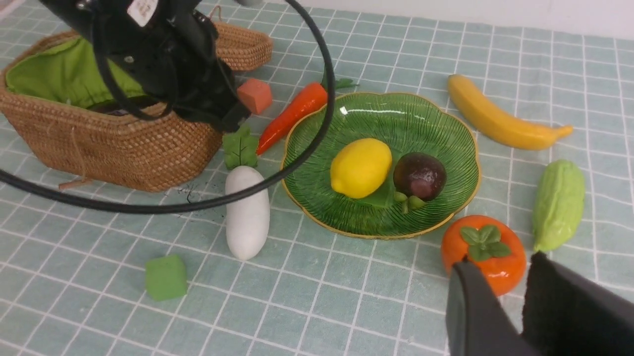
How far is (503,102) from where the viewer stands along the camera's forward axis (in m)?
0.677

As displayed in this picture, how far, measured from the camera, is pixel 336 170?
54.0 cm

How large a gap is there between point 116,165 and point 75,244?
0.111 m

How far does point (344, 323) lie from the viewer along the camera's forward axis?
478mm

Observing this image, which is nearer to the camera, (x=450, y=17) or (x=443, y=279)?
(x=443, y=279)

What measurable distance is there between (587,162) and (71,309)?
65.9cm

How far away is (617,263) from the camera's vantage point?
0.500 meters

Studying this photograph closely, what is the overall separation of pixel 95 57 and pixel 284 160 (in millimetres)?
326

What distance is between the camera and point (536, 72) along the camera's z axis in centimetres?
71.5

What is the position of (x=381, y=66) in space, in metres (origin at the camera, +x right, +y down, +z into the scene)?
(0.092, -0.201, 0.753)

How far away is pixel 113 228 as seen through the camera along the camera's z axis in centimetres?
57.7

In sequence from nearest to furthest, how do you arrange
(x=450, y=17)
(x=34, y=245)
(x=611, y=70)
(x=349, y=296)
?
1. (x=349, y=296)
2. (x=34, y=245)
3. (x=611, y=70)
4. (x=450, y=17)

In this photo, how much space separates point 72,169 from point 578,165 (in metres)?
0.679

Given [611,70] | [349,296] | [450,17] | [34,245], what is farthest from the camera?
[450,17]

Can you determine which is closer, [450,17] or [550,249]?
[550,249]

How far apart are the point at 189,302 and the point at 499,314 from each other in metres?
0.470

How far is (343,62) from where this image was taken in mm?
766

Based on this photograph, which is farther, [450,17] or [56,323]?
[450,17]

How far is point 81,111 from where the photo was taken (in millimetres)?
528

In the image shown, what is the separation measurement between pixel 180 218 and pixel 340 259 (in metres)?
0.216

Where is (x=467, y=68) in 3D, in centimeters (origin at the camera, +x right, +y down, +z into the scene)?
(23.0, -19.2, 73.4)

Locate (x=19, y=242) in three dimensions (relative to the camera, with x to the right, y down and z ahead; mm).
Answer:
(-391, 71, 573)

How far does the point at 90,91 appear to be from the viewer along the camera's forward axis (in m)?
0.682
